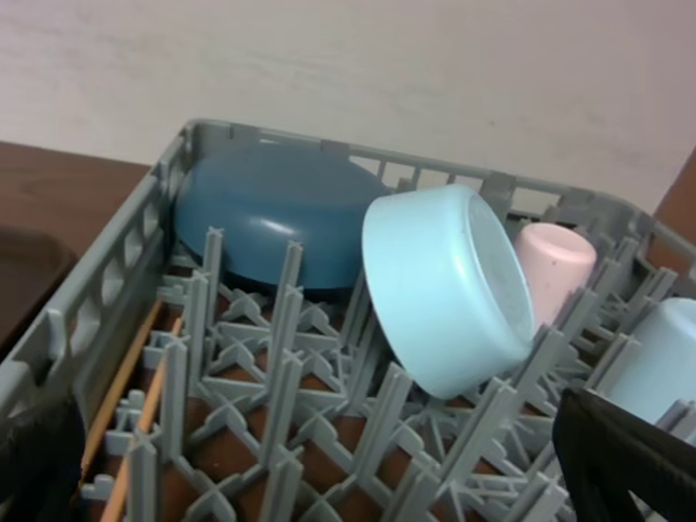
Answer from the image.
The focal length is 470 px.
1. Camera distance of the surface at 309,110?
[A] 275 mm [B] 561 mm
B
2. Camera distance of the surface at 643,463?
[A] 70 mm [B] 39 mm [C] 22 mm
A
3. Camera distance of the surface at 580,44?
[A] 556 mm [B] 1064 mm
A
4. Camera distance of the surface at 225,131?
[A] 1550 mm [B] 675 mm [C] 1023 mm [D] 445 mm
D
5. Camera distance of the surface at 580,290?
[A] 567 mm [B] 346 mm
B
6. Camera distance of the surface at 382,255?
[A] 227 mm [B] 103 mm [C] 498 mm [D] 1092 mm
A
